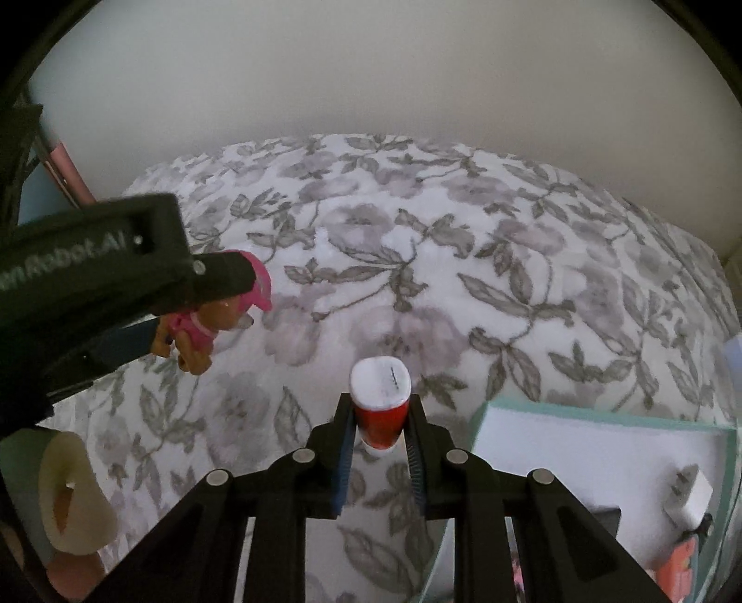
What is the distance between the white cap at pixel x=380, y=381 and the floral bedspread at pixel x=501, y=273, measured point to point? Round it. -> Estimated: 6 inches.
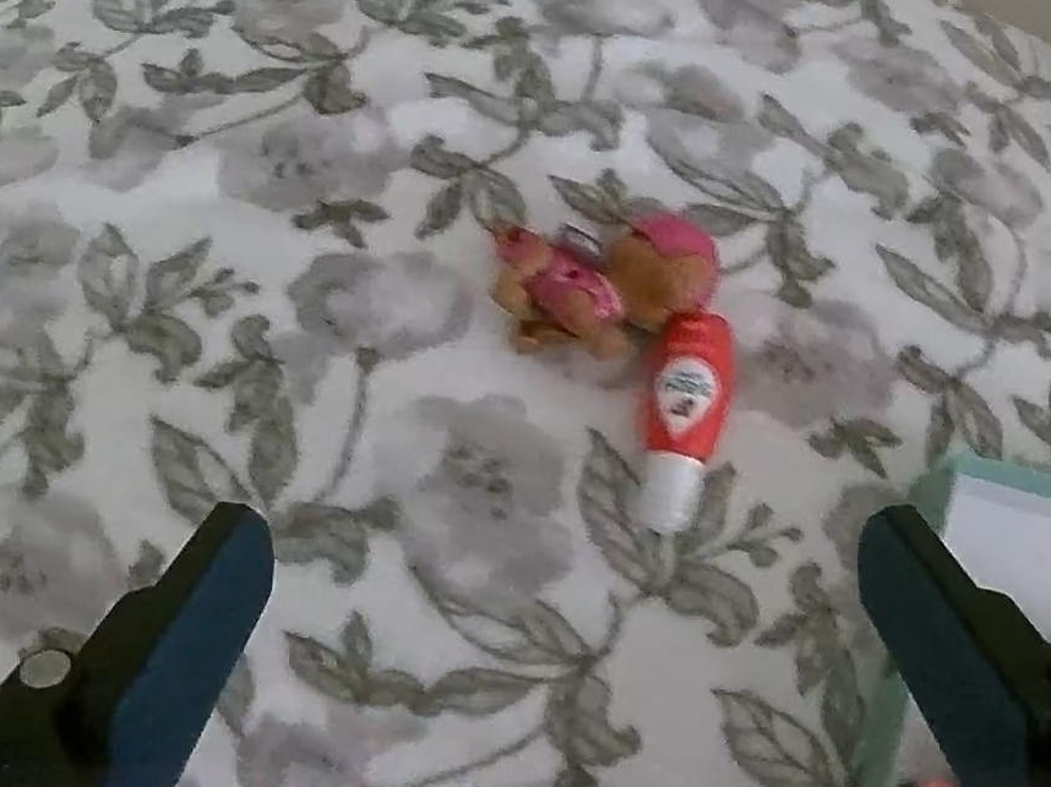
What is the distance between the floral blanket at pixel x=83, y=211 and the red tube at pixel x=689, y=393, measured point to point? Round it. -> Estimated: 10 inches.
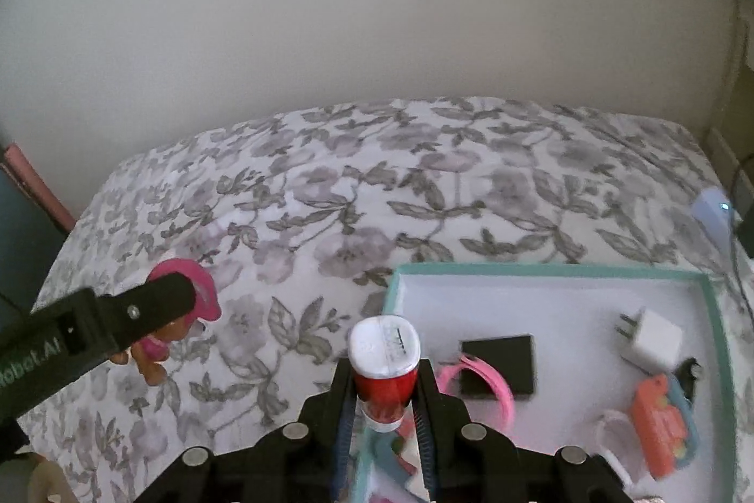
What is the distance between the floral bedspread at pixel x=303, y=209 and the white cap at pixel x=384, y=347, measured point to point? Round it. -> Estimated: 12 inches.
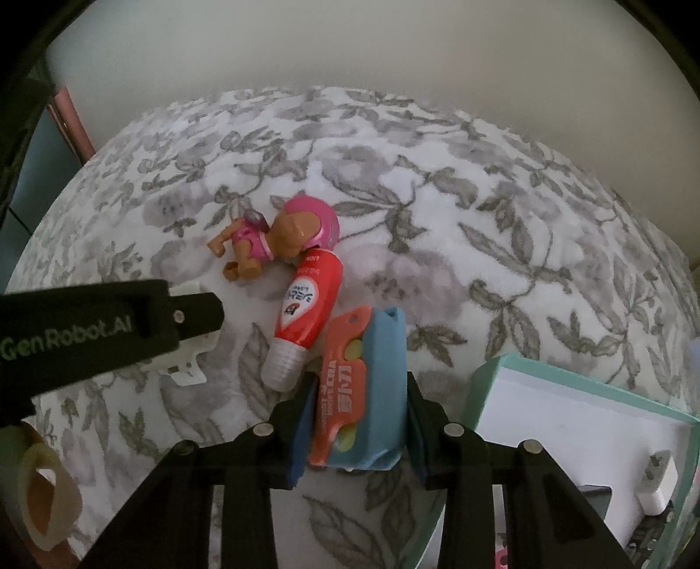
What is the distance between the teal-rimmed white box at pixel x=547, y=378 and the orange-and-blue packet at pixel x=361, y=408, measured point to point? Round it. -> Estimated: 4 inches.
